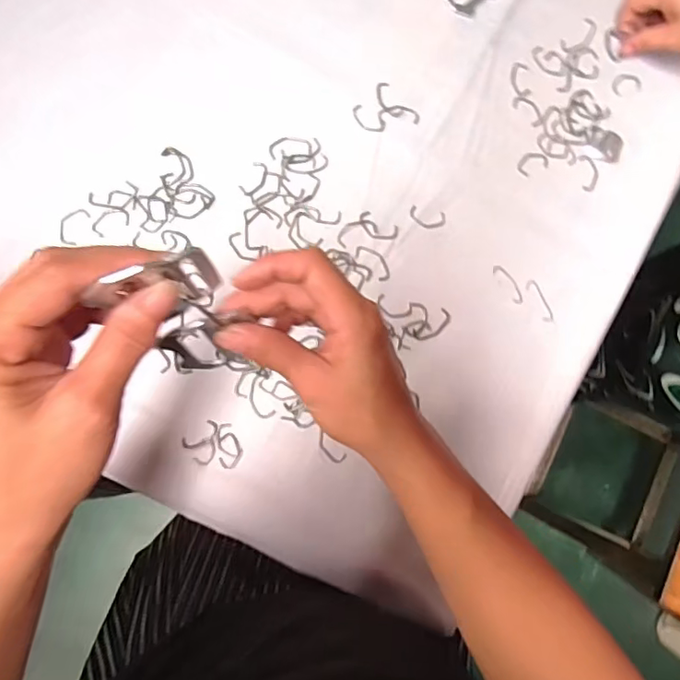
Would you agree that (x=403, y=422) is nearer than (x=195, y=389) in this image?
Yes

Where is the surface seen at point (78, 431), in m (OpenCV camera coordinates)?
(-0.095, 0.034, 0.218)

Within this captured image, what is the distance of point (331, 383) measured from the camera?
280mm

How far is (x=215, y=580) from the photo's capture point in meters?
0.511

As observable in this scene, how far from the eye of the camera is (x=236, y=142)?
0.496 metres

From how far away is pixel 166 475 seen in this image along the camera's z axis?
0.481 m

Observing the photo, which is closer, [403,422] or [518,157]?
[403,422]

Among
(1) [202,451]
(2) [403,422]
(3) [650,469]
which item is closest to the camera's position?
(2) [403,422]

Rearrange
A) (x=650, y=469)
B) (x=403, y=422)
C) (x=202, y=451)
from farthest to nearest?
(x=650, y=469) > (x=202, y=451) > (x=403, y=422)

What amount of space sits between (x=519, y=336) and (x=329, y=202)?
0.216 metres

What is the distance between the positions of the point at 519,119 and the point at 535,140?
0.026 meters

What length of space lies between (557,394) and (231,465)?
0.302m

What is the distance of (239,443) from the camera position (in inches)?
19.24

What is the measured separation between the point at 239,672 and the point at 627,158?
0.536 meters

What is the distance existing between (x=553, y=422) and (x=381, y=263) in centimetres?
22.1

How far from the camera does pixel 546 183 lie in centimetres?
51.4

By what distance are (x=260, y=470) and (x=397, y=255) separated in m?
0.225

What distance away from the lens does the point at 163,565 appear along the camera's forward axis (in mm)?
526

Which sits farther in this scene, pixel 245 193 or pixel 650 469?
pixel 650 469

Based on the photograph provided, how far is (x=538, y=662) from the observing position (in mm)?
289

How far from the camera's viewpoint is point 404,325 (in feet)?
1.645

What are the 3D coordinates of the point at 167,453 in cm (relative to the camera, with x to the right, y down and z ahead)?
(-14.2, 9.5, 48.4)

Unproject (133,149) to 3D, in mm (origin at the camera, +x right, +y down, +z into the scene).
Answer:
(-174, -163, 489)
